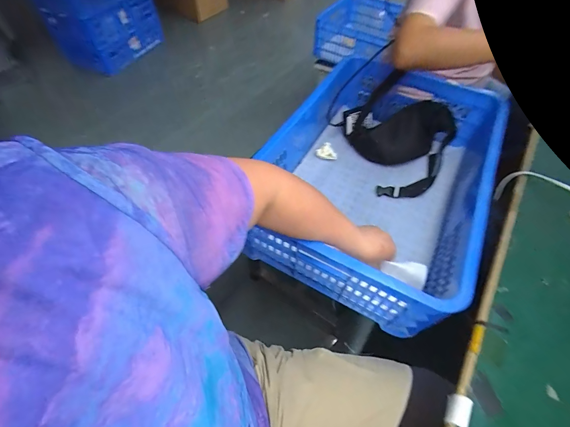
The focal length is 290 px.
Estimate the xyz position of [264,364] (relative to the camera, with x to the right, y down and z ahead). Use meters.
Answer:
(-0.033, 0.242, 0.459)

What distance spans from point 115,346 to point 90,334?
15mm

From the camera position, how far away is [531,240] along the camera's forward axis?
0.46 m

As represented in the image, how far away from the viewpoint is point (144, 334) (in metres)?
0.16

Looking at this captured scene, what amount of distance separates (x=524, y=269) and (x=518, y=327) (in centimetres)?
8.5

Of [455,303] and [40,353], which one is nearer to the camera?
[40,353]

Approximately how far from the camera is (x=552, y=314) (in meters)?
0.35

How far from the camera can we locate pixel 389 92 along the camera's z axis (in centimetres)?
79.6

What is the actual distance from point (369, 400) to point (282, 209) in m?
0.30

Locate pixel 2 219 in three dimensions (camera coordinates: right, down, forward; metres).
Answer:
(-0.120, 0.002, 0.122)

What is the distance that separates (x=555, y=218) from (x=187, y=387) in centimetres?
56.7

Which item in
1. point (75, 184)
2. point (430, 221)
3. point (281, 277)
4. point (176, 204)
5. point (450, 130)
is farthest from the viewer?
point (281, 277)

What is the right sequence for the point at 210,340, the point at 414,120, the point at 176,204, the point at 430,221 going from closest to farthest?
1. the point at 176,204
2. the point at 210,340
3. the point at 430,221
4. the point at 414,120

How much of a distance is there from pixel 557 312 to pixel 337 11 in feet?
5.53

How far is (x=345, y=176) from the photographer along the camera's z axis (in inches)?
30.06

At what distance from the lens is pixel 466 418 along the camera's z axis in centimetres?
28.9

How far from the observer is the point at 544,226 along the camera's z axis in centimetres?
45.7

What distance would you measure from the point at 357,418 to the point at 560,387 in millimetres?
236

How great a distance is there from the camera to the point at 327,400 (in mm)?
411

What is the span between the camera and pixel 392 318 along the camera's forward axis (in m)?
0.51

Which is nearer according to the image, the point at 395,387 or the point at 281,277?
the point at 395,387

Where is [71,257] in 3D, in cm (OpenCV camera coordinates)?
(-9.8, 2.0, 13.2)

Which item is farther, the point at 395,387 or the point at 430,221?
the point at 430,221
